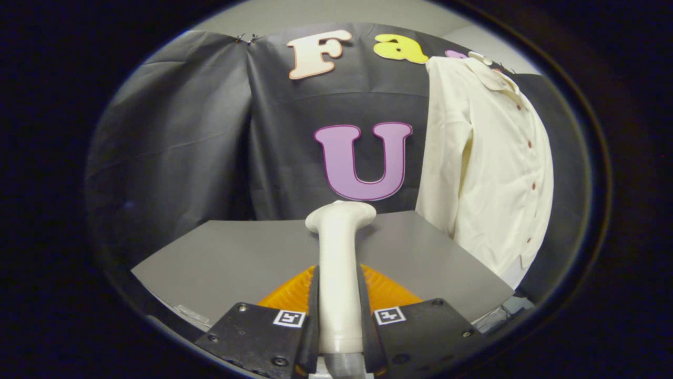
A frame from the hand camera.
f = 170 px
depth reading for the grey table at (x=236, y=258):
21.0 cm
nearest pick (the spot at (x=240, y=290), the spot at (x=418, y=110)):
the spot at (x=240, y=290)
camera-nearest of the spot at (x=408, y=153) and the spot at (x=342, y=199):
the spot at (x=408, y=153)
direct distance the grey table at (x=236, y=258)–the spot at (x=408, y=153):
55.2 cm
